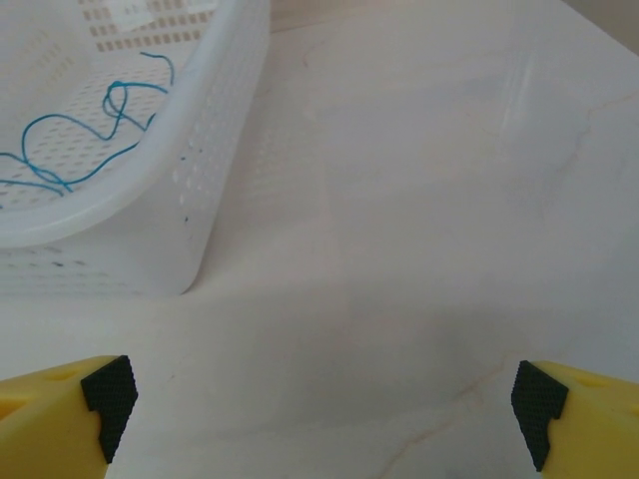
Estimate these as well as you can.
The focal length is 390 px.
Say the depth of pixel x=180, y=410. A rough figure will do. Don't use digits.
Seven inches.

Say the depth of pixel x=210, y=330. A rough figure will do. Don't use digits.
Eight inches.

Say the depth of pixel x=130, y=112. A rough figure will do. Don't use digits.
Thirteen inches.

